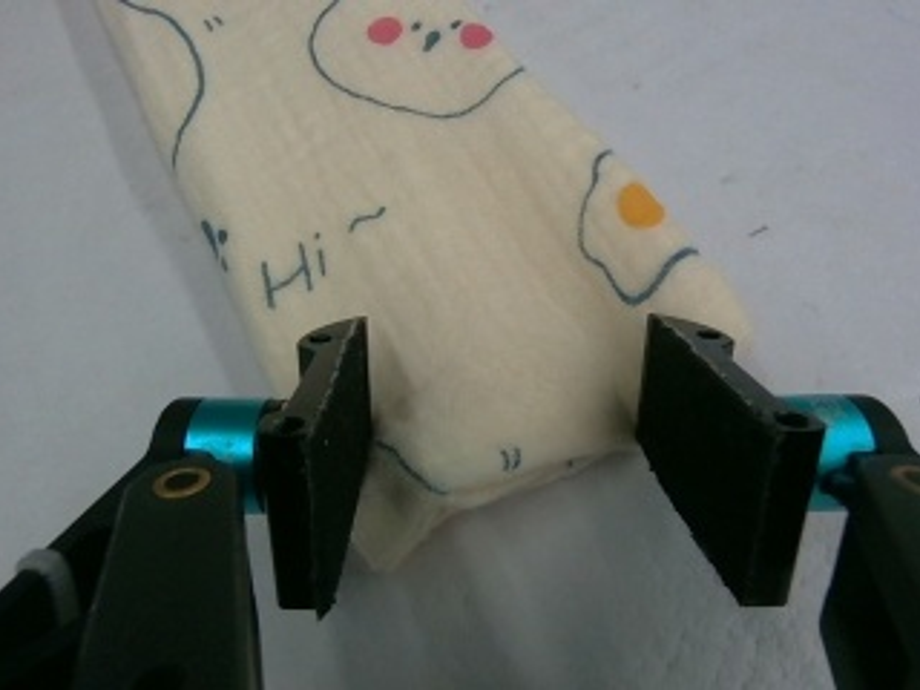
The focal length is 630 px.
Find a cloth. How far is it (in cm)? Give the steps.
Pixel: (409, 199)
Edge pixels: (231, 291), (571, 115)
Span in the image = √((571 - 231)² + (291 - 115)²) = 383 px
Real span ≈ 7.8 cm
Distance = focal length · real span / span in the image = 630 · 7.8 / 383 = 12.8 cm
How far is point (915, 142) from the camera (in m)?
0.136
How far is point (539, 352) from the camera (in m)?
0.100
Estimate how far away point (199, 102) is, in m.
0.157
